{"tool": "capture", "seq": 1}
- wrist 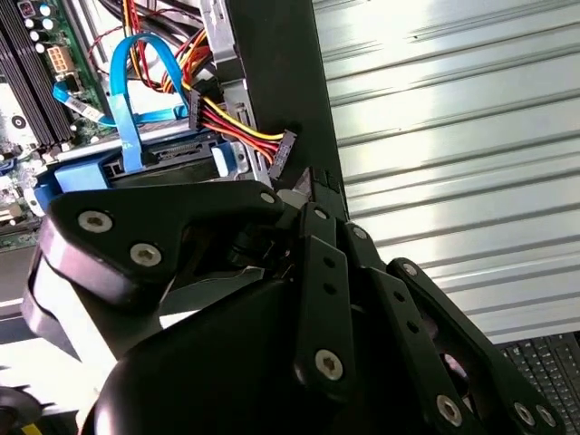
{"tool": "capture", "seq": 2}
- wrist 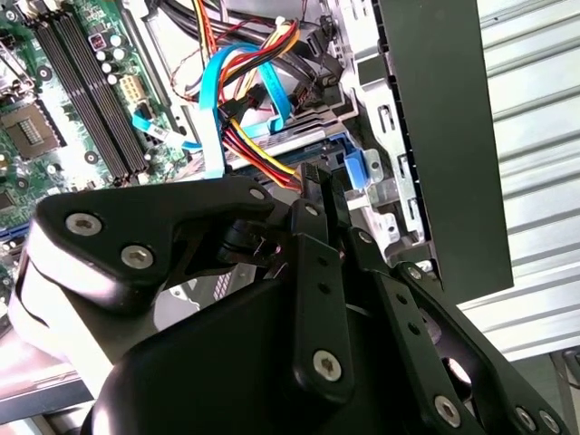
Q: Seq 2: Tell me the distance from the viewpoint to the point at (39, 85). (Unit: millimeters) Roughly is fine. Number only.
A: 295
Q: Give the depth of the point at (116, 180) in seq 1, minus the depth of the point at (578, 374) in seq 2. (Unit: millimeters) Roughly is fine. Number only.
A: -350
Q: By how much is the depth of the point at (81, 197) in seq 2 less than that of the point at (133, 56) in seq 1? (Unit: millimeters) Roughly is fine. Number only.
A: 184
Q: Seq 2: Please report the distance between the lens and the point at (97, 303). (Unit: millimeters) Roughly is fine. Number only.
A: 69
